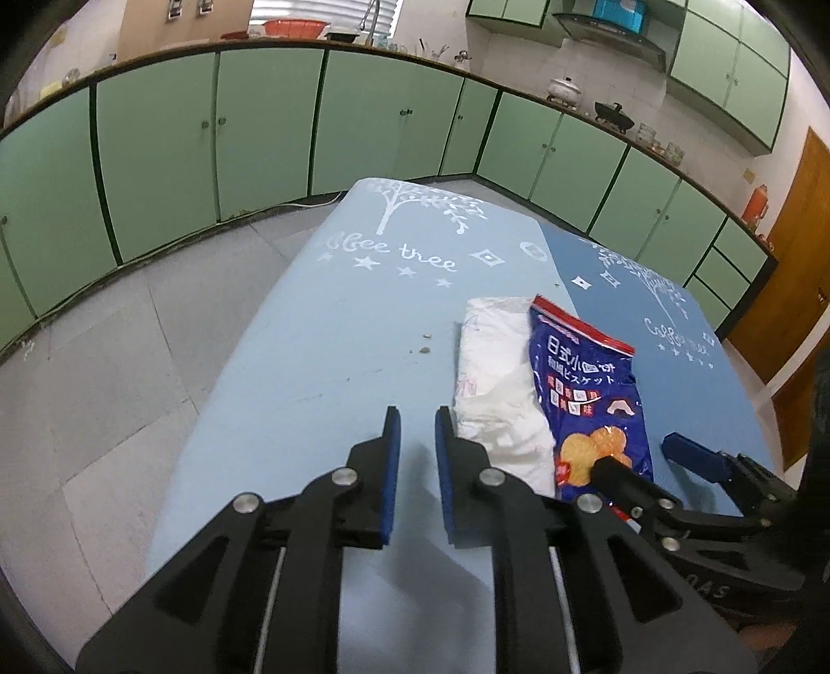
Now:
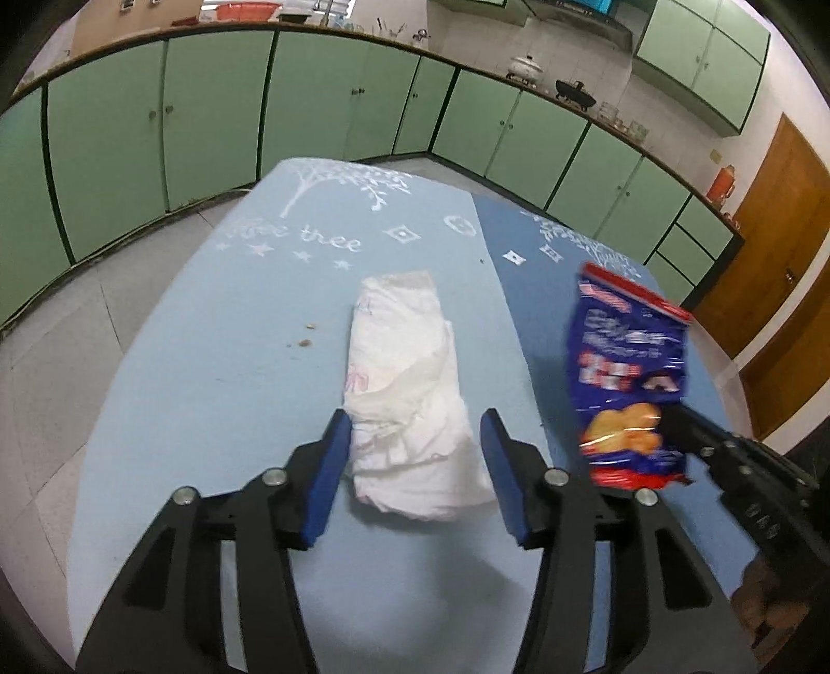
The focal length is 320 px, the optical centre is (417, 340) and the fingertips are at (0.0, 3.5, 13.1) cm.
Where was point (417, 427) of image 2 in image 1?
[520, 425]
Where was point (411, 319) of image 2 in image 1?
[512, 336]
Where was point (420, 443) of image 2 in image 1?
[524, 436]
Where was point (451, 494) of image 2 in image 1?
[551, 485]
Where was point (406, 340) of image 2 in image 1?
[508, 353]
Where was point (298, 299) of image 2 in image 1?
[411, 311]
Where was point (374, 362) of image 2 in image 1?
[481, 370]
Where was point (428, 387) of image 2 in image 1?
[527, 393]
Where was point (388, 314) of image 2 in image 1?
[492, 331]
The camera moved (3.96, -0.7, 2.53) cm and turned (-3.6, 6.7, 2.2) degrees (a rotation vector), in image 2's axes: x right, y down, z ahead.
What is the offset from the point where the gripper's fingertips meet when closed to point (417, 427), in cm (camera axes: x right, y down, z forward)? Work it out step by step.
Same point in image 1: (520, 425)
Lens distortion: too large to triangulate
Depth ≈ 12.2 cm
Right of the camera = (x - centre x) * depth / focal length = (417 - 417) * 12.2 / 320 = 0.0 cm
Down from the camera = (y - centre y) * depth / focal length = (427 - 340) * 12.2 / 320 = 3.3 cm
From the fingertips = (right, down, depth) - fingertips = (0.0, 3.3, 12.2) - (0.0, 3.5, 13.1) = (0.0, -0.2, -0.9) cm
Between the fingers? yes
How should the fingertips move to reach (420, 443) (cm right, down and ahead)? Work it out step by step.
Same point in image 1: (524, 436)
Lens distortion: too large to triangulate
Depth ≈ 11.8 cm
Right of the camera = (x - centre x) * depth / focal length = (420 - 417) * 11.8 / 320 = 0.1 cm
Down from the camera = (y - centre y) * depth / focal length = (443 - 340) * 11.8 / 320 = 3.8 cm
From the fingertips = (right, down, depth) - fingertips = (0.1, 3.8, 11.8) - (0.0, 3.5, 13.1) = (0.1, 0.3, -1.3) cm
Between the fingers? yes
